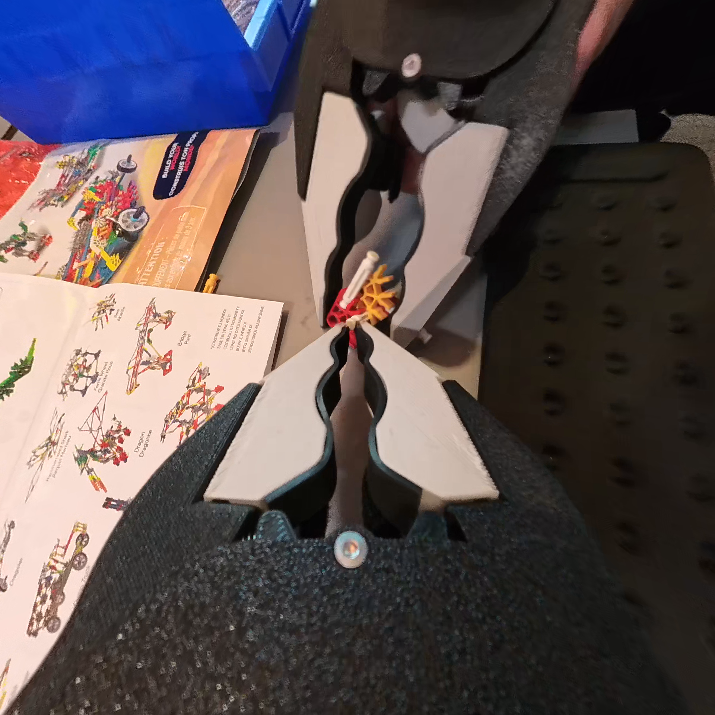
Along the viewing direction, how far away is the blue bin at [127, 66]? About 221 millimeters from the camera.
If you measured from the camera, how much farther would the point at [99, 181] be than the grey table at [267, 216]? Estimated 42 millimeters.
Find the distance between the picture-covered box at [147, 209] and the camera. Close to 234 millimeters.
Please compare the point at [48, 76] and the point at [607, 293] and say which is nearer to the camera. Looks like the point at [607, 293].
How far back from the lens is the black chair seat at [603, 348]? 129 millimeters.
